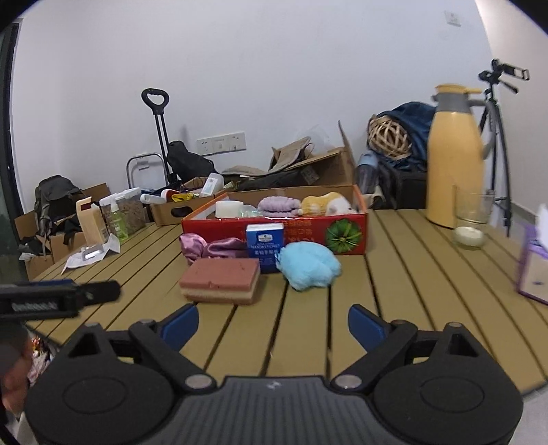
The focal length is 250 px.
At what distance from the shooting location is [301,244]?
0.357m

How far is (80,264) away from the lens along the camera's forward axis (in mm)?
502

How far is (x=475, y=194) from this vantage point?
0.315m

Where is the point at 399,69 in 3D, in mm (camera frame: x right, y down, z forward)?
(559, -803, 836)

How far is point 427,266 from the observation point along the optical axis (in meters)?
0.332

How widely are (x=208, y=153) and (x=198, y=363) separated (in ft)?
3.738

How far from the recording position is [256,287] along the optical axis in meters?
0.349

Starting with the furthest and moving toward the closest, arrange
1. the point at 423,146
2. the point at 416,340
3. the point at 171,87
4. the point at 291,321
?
1. the point at 171,87
2. the point at 423,146
3. the point at 291,321
4. the point at 416,340

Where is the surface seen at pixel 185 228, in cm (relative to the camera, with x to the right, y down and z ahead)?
(-16.0, -3.6, 43.8)

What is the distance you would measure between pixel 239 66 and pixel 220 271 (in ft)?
3.562

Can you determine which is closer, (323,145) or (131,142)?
(323,145)

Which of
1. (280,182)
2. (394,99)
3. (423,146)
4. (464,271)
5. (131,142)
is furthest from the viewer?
(131,142)

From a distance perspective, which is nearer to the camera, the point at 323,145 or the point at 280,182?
the point at 280,182

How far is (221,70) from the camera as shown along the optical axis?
0.982 meters

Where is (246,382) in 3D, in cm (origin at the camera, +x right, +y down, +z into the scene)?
(-0.7, 3.3, 5.6)

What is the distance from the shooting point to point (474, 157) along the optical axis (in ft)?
1.177

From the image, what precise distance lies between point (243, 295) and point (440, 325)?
0.234 metres

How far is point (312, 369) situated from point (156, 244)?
1.577ft

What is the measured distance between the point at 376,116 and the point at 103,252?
3.525 ft

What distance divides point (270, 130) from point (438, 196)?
848 mm

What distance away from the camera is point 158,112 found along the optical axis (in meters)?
0.886

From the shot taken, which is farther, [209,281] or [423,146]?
[423,146]

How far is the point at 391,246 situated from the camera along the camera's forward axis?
405 mm
